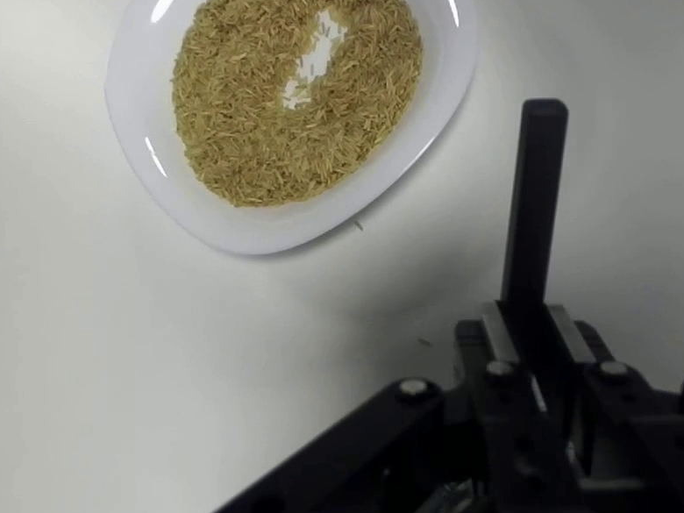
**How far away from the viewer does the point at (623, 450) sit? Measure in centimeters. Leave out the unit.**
10.6

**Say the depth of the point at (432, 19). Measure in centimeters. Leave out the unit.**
35.7

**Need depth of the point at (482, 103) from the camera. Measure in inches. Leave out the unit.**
13.7

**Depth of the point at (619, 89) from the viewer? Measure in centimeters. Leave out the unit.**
32.0

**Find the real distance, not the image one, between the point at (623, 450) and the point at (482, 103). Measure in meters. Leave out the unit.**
0.271

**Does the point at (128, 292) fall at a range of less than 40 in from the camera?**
Yes

